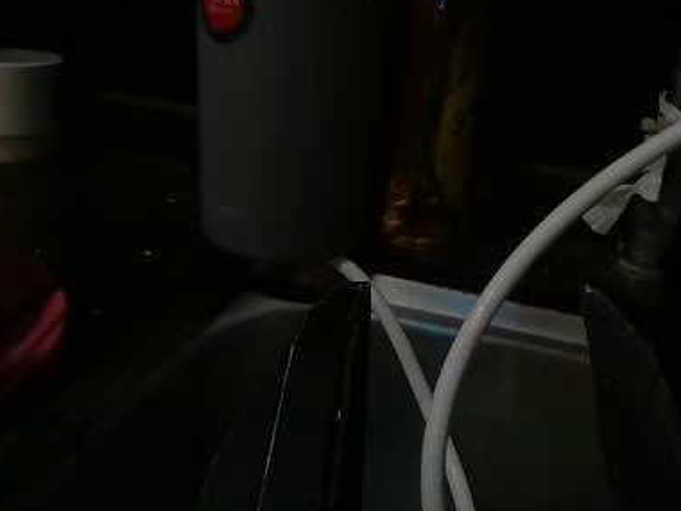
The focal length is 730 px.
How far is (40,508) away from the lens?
1.089ft

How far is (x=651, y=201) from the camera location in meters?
0.414

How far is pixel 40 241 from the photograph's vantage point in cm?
46.4

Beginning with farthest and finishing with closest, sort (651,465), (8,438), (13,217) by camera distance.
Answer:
(13,217) > (8,438) > (651,465)

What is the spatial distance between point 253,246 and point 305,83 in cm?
10.8

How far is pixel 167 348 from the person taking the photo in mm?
412

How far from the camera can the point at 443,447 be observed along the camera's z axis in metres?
0.331

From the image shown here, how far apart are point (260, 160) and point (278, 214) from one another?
0.035m

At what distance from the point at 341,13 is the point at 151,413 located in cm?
23.9

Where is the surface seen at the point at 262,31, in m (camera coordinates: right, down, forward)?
(-0.043, -0.125, 0.398)

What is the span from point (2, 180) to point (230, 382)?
248 mm

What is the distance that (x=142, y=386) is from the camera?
392 millimetres

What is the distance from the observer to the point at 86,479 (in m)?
0.359

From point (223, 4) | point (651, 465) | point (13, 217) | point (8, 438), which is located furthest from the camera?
point (13, 217)

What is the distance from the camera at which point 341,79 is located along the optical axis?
0.418 metres

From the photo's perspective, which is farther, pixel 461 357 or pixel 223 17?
pixel 223 17

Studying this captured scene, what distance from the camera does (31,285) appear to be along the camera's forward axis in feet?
1.186

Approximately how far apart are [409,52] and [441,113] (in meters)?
0.043

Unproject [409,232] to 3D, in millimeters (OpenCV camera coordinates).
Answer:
(48, -17, 493)

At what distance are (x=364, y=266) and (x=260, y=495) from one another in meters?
0.411

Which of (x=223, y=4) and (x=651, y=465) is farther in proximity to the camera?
(x=223, y=4)

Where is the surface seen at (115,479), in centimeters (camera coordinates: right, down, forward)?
(-10.9, 10.9, 37.7)
